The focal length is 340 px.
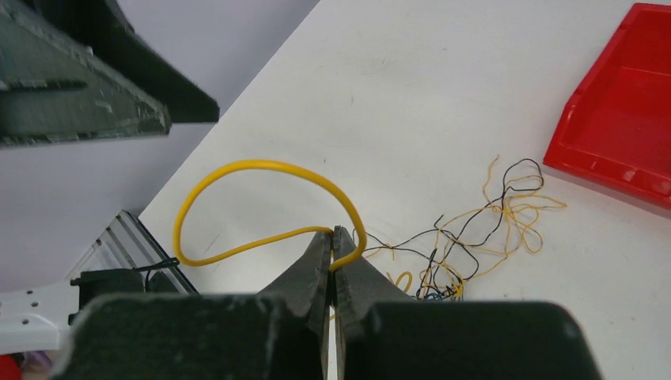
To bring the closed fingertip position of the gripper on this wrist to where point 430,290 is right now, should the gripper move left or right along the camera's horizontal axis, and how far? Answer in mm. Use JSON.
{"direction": "right", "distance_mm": 107}

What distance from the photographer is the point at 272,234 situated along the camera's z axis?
51.0cm

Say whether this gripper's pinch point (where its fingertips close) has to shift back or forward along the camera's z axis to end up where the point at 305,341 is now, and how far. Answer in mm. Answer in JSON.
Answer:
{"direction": "back", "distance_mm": 102}

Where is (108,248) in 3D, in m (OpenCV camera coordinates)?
(-0.444, 0.107, 0.661)

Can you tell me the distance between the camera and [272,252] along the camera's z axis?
0.49 m

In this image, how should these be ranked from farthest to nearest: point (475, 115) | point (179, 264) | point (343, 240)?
point (179, 264)
point (475, 115)
point (343, 240)

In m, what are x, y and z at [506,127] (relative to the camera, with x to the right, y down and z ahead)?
(0.218, -0.083, 0.435)

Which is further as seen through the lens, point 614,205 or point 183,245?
point 183,245

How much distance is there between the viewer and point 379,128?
0.52m

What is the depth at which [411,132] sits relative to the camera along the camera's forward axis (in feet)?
1.61

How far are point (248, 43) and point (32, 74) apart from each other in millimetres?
659

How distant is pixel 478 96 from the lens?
47.2 cm

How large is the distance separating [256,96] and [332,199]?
0.32 meters

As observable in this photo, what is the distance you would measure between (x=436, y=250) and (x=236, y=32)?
0.60 metres

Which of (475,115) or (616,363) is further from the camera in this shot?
(475,115)

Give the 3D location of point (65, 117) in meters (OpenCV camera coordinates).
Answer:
(-0.118, -0.033, 0.147)

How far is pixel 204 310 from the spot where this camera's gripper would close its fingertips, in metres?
0.12

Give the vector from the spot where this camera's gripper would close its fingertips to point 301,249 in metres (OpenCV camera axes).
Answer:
(-0.047, 0.061, 0.327)

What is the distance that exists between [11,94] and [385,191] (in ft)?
1.26

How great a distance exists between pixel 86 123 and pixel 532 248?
391 millimetres

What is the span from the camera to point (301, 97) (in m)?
0.63

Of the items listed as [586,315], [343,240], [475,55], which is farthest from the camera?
[475,55]

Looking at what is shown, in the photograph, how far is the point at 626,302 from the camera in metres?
0.31

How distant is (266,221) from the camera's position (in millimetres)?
526

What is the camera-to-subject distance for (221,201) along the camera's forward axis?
23.23 inches

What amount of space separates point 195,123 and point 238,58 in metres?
0.56

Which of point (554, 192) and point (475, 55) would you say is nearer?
point (554, 192)
